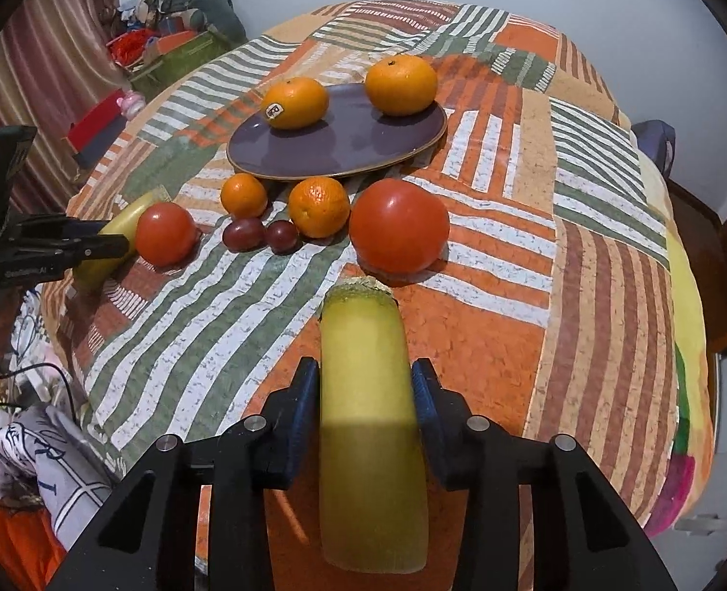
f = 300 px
Give me the range from the camera to the spot at (181, 137). (in millimetres) No need to be exact. Spell it out.
Answer:
Two hundred seventy-two millimetres.
the depth at the spot at (141, 141) in millimetres? No need to be exact. Spell it out.
Answer:
Three hundred three millimetres.
Depth estimate for the spot at (169, 368), please. (in millimetres) No need to be exact. Spell it out.
Answer:
One hundred nineteen millimetres.
So how far away from us is the spot at (320, 278) in this picture in millimetres? No need to be exact. Spell it out.
Answer:
One hundred sixty millimetres.
Given 300 millimetres, is the spot at (279, 247) nearer the camera than that? True or false?
Answer:
True.
how far away is the spot at (202, 286) from the camera in this shot
(in millimetres) No need to be exact. Spell it out.
Answer:
One hundred sixty-two millimetres.
